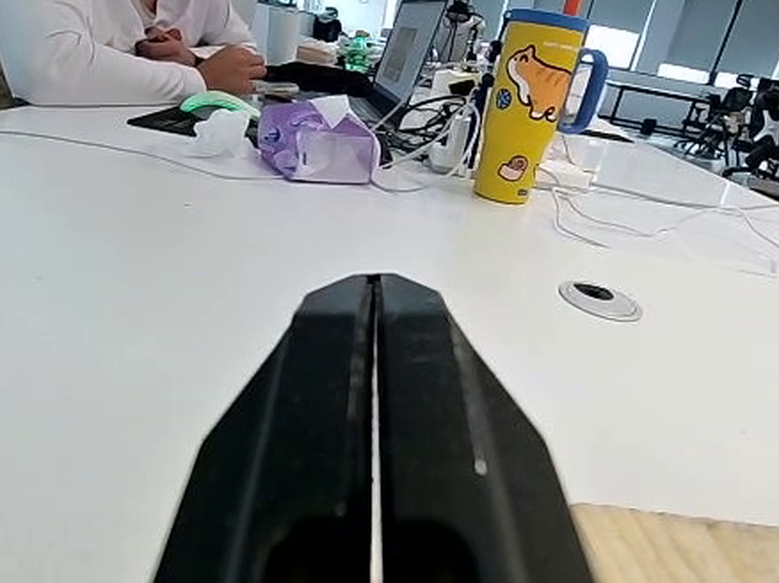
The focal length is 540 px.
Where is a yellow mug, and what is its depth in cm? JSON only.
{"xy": [543, 41], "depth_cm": 57.1}
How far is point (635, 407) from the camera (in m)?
0.277
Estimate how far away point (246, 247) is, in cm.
39.0
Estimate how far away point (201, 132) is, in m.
0.634
